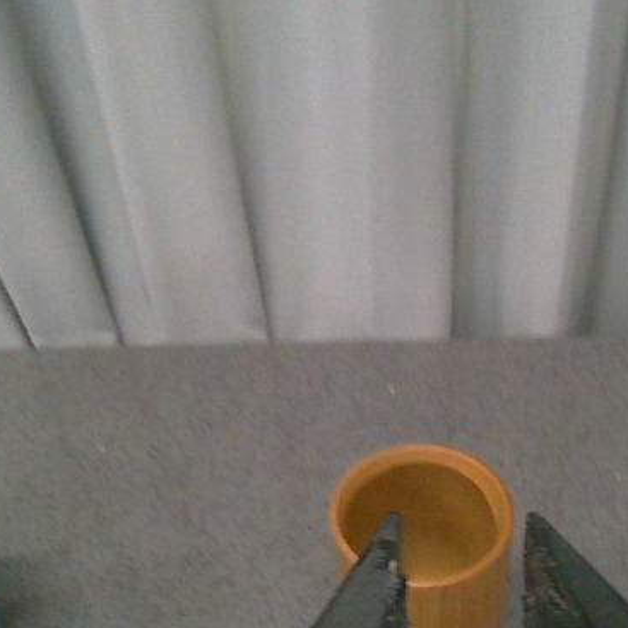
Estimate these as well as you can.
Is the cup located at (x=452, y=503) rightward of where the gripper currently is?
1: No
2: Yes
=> 2
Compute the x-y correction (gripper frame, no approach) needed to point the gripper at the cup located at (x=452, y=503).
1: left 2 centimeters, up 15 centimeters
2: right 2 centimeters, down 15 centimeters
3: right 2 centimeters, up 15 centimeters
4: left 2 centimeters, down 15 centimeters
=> 2
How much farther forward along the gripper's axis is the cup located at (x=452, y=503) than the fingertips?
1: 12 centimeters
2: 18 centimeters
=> 2
